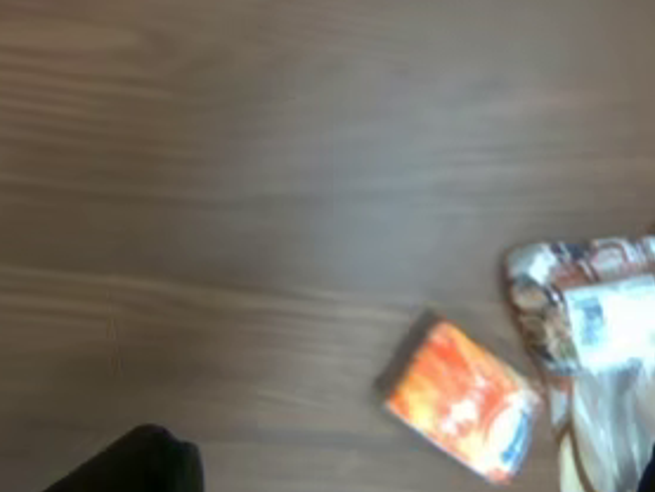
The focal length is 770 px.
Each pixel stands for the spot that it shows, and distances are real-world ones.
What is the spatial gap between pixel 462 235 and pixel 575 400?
105 millimetres

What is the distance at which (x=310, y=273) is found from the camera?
0.401 metres

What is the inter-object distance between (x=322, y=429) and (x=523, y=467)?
0.112 meters

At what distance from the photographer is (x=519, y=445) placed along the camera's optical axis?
385mm

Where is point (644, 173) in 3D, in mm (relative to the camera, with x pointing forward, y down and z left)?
(413, -40, -178)

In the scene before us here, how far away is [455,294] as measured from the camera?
0.407 metres

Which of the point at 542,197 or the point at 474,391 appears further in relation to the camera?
the point at 542,197

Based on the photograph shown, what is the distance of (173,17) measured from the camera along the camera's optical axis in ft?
1.279

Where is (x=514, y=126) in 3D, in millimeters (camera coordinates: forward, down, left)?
(406, -65, -101)

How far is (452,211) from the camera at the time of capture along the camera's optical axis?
1.330ft

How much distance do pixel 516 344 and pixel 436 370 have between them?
58 millimetres

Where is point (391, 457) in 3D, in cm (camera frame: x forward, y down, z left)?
(40.9, 11.1, -3.4)

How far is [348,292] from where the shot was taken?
0.403 meters

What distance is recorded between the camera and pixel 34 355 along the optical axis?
39.3 cm

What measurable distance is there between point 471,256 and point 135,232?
172 mm

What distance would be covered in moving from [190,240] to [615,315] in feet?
0.720

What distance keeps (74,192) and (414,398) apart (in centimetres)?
19.5

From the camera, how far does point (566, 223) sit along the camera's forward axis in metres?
0.411

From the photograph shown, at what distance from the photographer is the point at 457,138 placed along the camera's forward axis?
403 mm
